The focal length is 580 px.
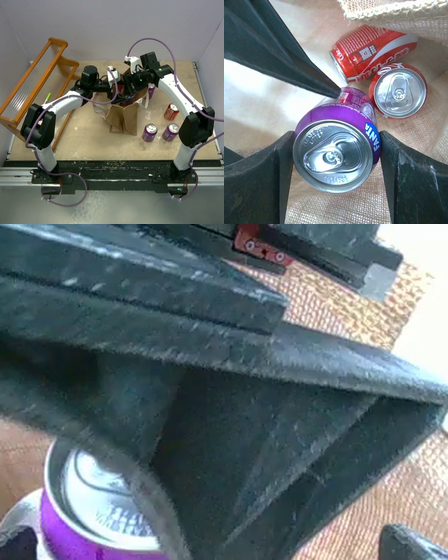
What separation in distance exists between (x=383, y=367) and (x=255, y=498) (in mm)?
34

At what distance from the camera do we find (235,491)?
0.350 feet

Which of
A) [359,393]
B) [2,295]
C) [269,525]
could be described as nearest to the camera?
[2,295]

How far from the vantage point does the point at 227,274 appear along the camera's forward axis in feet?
0.219

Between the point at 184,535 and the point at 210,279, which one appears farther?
the point at 184,535

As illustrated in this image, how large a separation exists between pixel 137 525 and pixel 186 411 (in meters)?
0.050

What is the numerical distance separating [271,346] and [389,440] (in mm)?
50

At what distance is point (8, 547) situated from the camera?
12.7 centimetres

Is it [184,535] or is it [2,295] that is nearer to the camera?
[2,295]

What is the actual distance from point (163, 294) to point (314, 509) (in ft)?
0.265

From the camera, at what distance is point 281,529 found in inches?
5.02

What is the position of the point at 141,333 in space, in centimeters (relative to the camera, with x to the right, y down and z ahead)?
(-0.8, -0.6, 5.9)

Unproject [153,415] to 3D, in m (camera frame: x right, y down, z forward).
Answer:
(-0.009, 0.003, 0.074)

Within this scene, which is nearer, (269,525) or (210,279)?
(210,279)

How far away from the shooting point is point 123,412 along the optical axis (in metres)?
0.071

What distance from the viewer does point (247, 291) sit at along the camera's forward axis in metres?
0.065

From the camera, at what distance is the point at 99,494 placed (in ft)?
0.459

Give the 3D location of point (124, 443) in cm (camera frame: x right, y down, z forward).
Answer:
(-1.2, 0.7, 7.2)

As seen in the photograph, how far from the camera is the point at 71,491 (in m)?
0.141

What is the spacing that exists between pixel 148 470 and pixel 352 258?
0.175ft

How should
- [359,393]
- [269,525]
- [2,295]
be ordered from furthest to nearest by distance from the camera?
[269,525], [359,393], [2,295]

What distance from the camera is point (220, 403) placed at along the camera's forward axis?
0.096 metres
